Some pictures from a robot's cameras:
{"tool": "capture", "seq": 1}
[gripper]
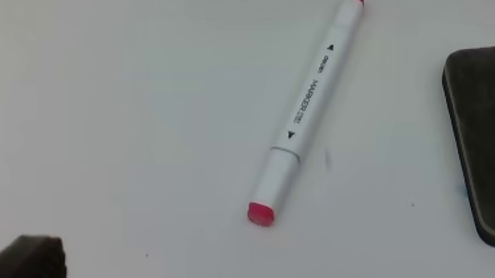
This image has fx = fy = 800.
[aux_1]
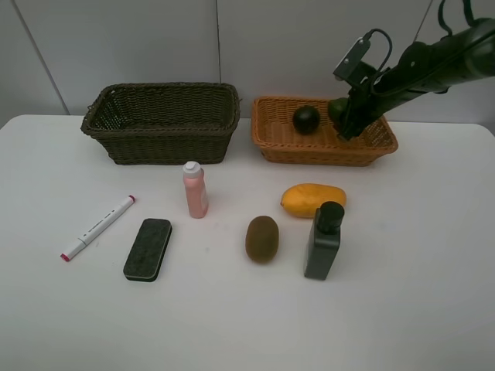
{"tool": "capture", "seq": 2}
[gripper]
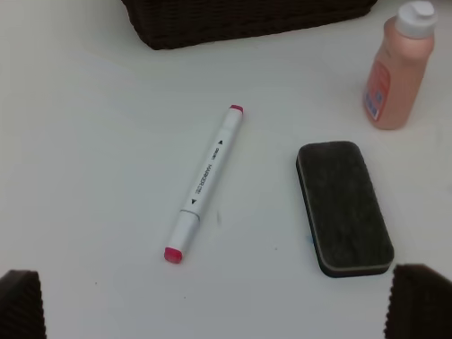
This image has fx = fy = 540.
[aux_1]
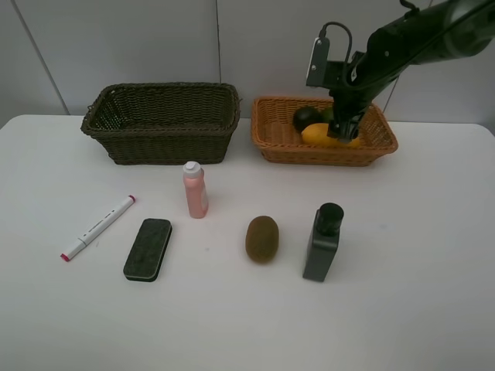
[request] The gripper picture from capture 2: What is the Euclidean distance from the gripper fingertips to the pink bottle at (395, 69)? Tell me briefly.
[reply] 0.356 m from the fingertips.
